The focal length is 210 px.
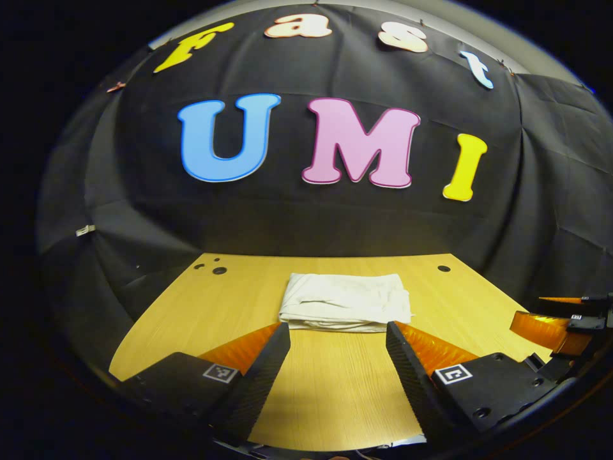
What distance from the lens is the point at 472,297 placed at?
0.47 m

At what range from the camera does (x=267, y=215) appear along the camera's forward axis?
2.213 feet

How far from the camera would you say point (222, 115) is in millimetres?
497

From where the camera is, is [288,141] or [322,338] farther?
[288,141]

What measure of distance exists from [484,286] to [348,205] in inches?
24.76

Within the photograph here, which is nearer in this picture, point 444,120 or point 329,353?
point 329,353

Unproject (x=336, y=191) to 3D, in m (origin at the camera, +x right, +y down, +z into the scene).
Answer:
(0.093, -0.136, 0.628)

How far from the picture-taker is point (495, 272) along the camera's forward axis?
0.66 metres

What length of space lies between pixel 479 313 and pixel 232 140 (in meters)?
0.94

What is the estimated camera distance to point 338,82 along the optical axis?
47.0 centimetres

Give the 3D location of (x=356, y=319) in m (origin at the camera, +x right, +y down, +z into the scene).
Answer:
(0.101, 0.217, 0.389)

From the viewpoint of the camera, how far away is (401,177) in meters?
0.59

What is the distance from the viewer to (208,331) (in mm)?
402

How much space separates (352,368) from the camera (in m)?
0.31

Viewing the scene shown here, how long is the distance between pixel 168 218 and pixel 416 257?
1.03 meters

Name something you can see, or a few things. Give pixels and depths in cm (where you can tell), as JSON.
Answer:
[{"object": "black cloth wall", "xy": [340, 216], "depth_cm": 67.6}, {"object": "wooden table", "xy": [327, 390]}, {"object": "white trousers", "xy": [345, 302], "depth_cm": 44.2}]

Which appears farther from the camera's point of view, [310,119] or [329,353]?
[310,119]

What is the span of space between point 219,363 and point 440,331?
20.28 inches
